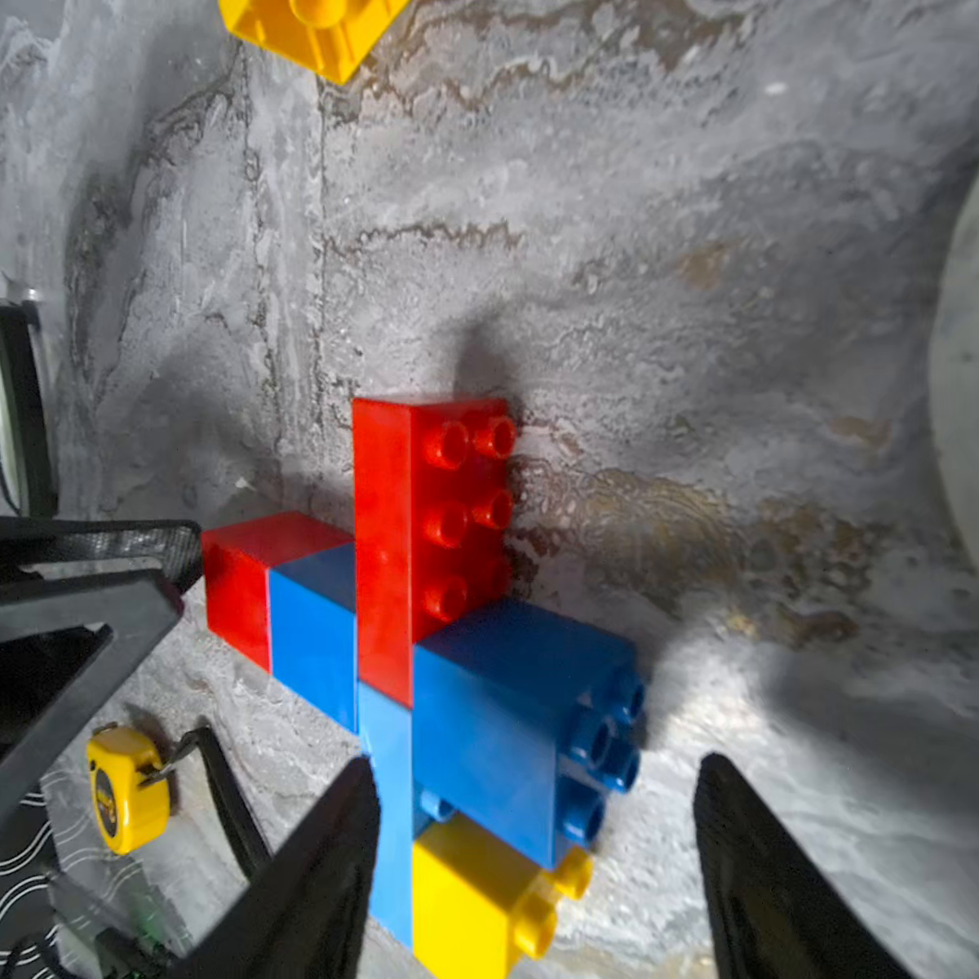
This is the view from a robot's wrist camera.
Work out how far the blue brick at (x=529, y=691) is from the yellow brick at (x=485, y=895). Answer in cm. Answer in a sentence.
distance from the blue brick at (x=529, y=691) to the yellow brick at (x=485, y=895) is roughly 4.9 cm
